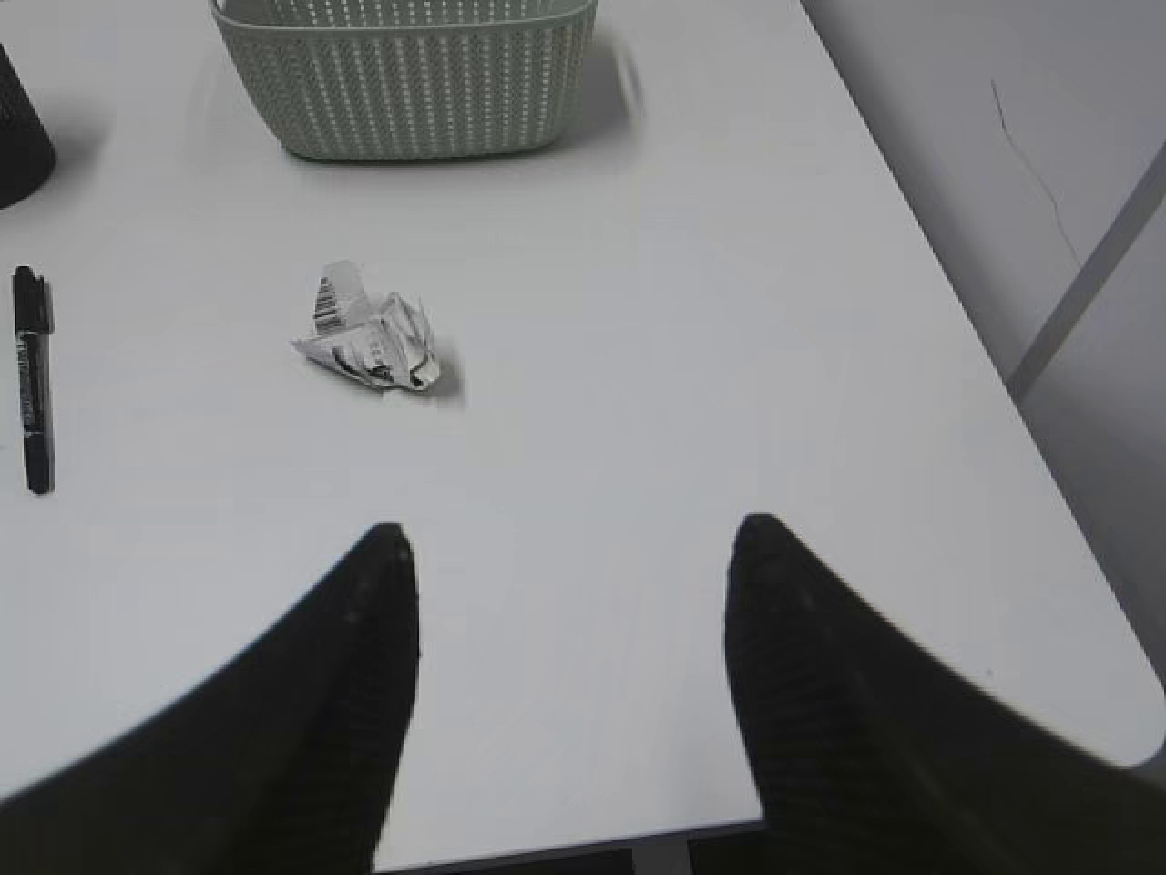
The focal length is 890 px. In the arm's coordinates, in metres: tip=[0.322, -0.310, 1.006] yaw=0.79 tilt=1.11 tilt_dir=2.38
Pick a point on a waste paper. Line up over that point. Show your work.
Waste paper: pixel (370, 339)
Where the gripper would land: below the image
Gap right in the image ≈ -0.099 m
Gap up in the image ≈ 0.236 m
Image right, in the arm's axes = (cos(yaw), sin(yaw)) = (cos(0.79), sin(0.79)) = (0.704, 0.710)
Image up, in the arm's axes = (-sin(yaw), cos(yaw)) = (-0.710, 0.704)
Move = gap right × image right + gap up × image up = -0.099 × (0.704, 0.710) + 0.236 × (-0.710, 0.704) = (-0.237, 0.096) m
New position = tip + move = (0.322, -0.310) + (-0.237, 0.096) = (0.085, -0.214) m
Length of the move = √((-0.237)² + 0.096²) = 0.256 m
Lined up before the move (within 0.02 m)? 0.256 ≥ 0.02, so no
